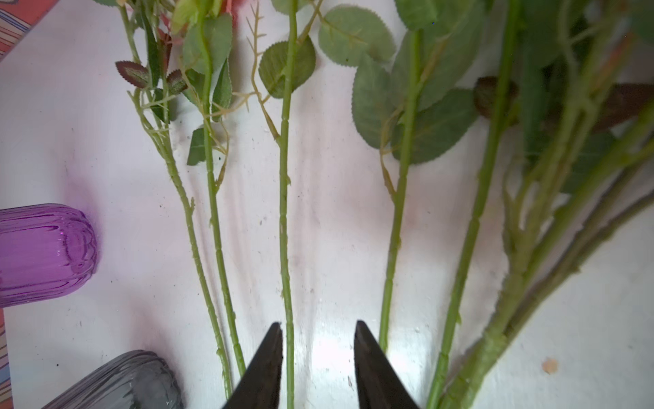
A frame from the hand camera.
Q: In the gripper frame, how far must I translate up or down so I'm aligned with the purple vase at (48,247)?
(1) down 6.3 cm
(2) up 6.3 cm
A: 1
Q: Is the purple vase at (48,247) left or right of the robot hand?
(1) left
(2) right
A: 1
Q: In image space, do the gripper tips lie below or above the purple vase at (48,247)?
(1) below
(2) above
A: 1
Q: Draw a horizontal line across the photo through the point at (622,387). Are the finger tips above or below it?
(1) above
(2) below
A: 1
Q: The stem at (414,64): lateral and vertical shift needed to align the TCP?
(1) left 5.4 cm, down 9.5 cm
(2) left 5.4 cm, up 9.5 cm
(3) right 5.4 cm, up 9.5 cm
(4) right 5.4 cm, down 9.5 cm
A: 3
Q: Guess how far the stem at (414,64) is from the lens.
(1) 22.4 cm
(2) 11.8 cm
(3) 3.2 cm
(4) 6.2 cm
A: 2
